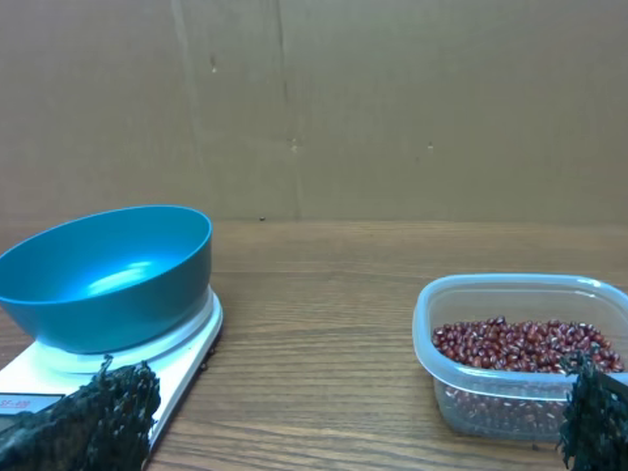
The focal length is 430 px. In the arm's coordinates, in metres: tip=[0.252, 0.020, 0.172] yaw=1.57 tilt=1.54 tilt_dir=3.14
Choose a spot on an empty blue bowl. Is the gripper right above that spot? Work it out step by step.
Empty blue bowl: at (98, 276)
Where the gripper would land: below the picture
Gap right in the picture ≈ -0.265 m
Gap up in the picture ≈ 0.278 m
Picture right, in the arm's axes = (cos(yaw), sin(yaw)) = (cos(1.57), sin(1.57)) = (0.001, 1.000)
Picture up, in the arm's axes = (-sin(yaw), cos(yaw)) = (-1.000, 0.001)
Move = gap right × picture right + gap up × picture up = -0.265 × (0.001, 1.000) + 0.278 × (-1.000, 0.001) = (-0.278, -0.265) m
Goal = tip + move = (0.252, 0.020) + (-0.278, -0.265) = (-0.026, -0.245) m
Distance to move = √((-0.278)² + (-0.265)²) = 0.384 m
Lined up (within 0.02 m)? 0.384 ≥ 0.02, so no
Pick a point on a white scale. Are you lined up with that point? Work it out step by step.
White scale: at (5, 410)
Where the gripper would land: below the picture
Gap right in the picture ≈ -0.266 m
Gap up in the picture ≈ 0.145 m
Picture right, in the arm's axes = (cos(yaw), sin(yaw)) = (cos(1.57), sin(1.57)) = (0.001, 1.000)
Picture up, in the arm's axes = (-sin(yaw), cos(yaw)) = (-1.000, 0.001)
Move = gap right × picture right + gap up × picture up = -0.266 × (0.001, 1.000) + 0.145 × (-1.000, 0.001) = (-0.145, -0.266) m
Goal = tip + move = (0.252, 0.020) + (-0.145, -0.266) = (0.107, -0.246) m
Distance to move = √((-0.145)² + (-0.266)²) = 0.303 m
Lined up (within 0.02 m)? 0.303 ≥ 0.02, so no
